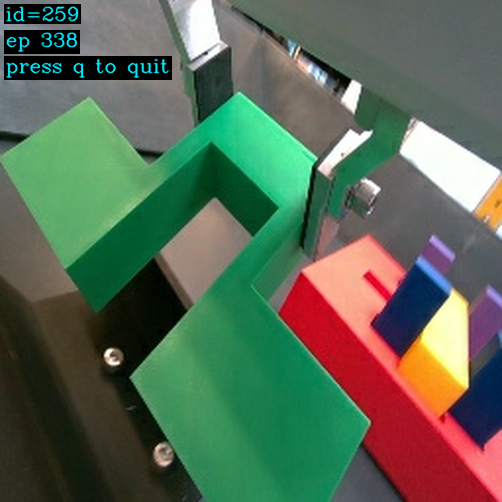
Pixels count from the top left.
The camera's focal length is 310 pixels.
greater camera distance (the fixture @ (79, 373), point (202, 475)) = the fixture @ (79, 373)
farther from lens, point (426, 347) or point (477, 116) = point (426, 347)
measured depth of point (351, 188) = 110 mm
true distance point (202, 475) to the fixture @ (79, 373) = 109 mm
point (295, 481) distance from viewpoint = 86 mm
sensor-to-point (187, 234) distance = 315 mm
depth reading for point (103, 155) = 138 mm
